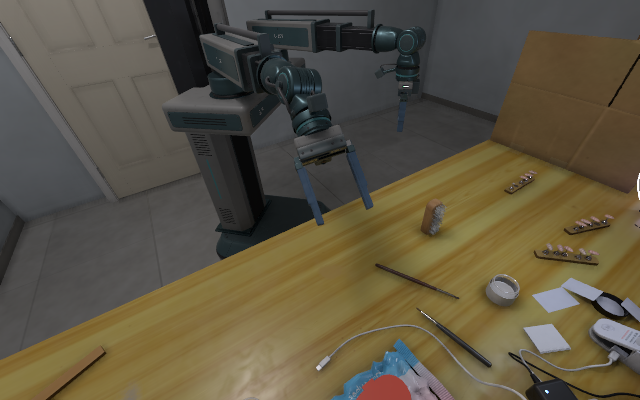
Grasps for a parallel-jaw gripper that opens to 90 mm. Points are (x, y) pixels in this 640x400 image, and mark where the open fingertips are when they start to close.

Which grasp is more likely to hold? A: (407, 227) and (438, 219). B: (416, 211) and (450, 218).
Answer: B

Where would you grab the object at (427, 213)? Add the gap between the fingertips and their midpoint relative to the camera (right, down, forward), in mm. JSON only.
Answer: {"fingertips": [[420, 210], [446, 217]], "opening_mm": 58, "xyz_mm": [257, 32, 620]}

